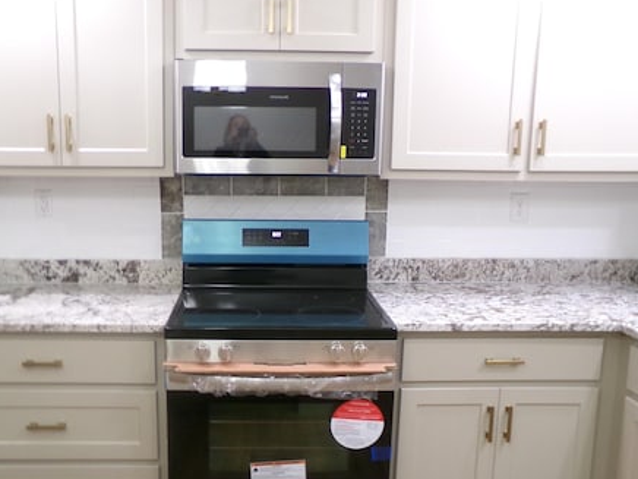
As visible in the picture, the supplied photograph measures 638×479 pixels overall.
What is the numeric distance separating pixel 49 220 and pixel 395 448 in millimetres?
1599

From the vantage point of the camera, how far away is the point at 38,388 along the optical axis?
1790 millimetres

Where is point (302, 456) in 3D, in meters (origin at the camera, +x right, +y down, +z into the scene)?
(-0.06, 0.70, 1.82)

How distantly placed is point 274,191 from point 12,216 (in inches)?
42.2

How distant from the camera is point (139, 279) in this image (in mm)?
2299

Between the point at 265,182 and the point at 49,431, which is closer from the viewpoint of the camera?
the point at 49,431

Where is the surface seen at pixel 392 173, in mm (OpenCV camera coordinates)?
(266, -239, 2105)

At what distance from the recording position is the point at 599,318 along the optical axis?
1.97 metres

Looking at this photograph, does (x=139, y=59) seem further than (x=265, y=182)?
No

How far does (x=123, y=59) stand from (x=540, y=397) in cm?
182

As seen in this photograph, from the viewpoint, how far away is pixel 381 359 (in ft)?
5.89

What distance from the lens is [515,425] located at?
1960mm

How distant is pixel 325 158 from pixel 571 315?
38.8 inches

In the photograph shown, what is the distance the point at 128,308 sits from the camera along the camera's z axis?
1944mm

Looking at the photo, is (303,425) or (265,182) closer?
(303,425)

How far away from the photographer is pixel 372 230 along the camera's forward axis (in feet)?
7.83

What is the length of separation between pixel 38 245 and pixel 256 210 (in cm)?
91

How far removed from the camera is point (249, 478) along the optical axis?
1.82m

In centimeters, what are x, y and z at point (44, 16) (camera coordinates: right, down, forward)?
(-93, -75, 187)

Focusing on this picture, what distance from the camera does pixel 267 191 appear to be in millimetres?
2288

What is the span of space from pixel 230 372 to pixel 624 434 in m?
1.31
